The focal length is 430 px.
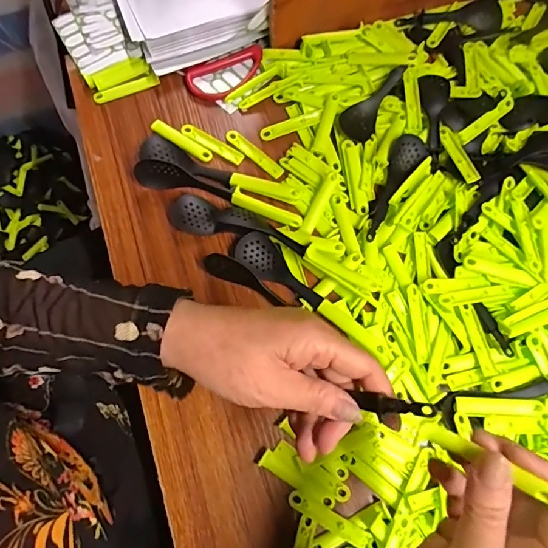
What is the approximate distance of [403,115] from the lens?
1.585 feet

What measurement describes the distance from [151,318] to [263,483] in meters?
0.210

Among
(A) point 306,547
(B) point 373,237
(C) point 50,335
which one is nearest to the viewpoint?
(C) point 50,335

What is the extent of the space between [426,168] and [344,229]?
116mm

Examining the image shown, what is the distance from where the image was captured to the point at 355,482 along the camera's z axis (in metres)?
0.391

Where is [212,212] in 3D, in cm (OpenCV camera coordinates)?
(-6.5, -6.4, 45.4)

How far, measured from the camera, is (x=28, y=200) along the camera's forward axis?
107.9 cm

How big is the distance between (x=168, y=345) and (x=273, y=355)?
0.212 feet

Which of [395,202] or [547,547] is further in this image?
[395,202]

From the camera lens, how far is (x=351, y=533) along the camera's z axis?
376mm

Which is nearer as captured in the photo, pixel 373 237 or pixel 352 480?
pixel 352 480

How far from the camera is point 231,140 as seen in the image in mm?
478

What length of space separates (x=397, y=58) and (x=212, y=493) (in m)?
0.492

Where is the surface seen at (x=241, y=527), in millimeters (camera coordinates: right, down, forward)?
(-28, 222, 378)

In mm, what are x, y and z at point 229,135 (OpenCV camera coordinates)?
(-49, -153, 477)

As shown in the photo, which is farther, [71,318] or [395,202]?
[395,202]

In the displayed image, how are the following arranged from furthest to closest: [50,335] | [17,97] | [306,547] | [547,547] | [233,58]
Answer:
[17,97] → [233,58] → [306,547] → [50,335] → [547,547]

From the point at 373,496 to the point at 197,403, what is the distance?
18.1 cm

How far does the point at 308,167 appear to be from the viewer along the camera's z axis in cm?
46.9

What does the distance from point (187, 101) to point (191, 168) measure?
0.091 meters

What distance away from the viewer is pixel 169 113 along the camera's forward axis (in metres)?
0.490

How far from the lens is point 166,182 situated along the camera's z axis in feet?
1.505

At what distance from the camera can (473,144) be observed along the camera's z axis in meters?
0.475
